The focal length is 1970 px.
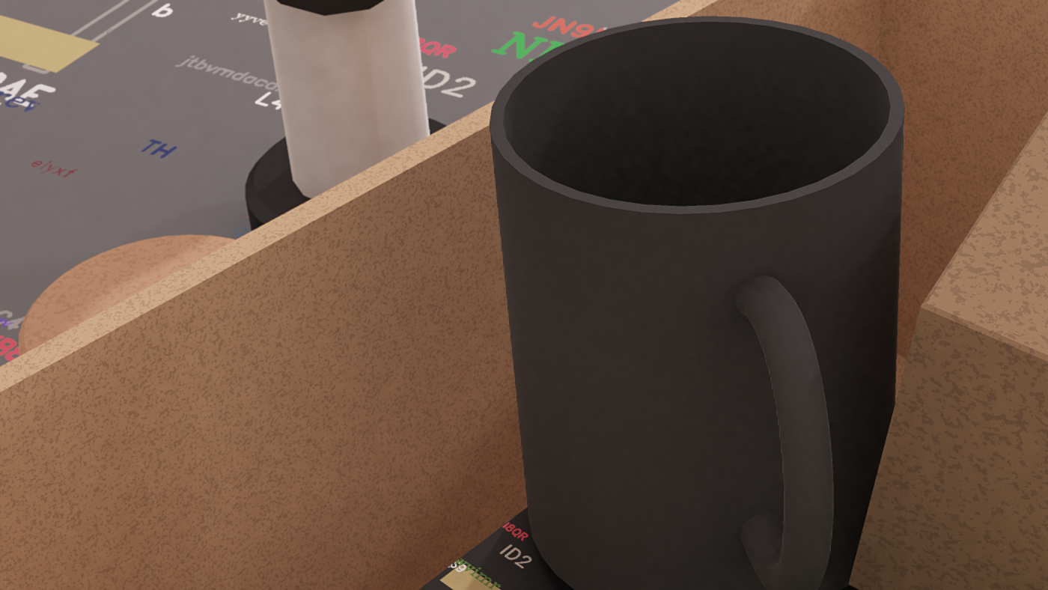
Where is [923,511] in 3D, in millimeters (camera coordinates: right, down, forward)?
(86, 46, 422)

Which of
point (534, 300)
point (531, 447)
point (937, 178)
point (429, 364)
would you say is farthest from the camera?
point (937, 178)

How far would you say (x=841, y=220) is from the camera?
1.338 feet

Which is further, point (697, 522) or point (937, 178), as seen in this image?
point (937, 178)

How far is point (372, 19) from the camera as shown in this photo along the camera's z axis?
696 millimetres

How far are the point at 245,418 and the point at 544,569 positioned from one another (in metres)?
0.09

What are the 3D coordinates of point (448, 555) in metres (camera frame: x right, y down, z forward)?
(-0.022, 0.077, 0.583)

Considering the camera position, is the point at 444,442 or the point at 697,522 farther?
the point at 444,442

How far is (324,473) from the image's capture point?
530 millimetres

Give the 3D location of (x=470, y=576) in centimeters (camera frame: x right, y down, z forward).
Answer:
(-1.3, 6.9, 48.4)

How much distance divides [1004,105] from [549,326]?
236 millimetres

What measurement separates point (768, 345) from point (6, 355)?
42.3 cm

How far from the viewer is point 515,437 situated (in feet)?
1.91

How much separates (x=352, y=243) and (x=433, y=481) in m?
0.09

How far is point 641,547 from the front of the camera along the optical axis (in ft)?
1.48

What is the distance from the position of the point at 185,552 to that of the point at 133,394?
5.5 cm

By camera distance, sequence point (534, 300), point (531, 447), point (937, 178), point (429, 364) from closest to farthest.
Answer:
1. point (534, 300)
2. point (531, 447)
3. point (429, 364)
4. point (937, 178)

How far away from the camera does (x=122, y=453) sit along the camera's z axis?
47.5cm

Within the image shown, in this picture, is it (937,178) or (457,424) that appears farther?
(937,178)

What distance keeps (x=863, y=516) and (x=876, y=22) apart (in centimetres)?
22.1

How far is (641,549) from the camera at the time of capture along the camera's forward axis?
17.70 inches

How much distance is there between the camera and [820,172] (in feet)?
1.56

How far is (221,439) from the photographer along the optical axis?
49.7 centimetres
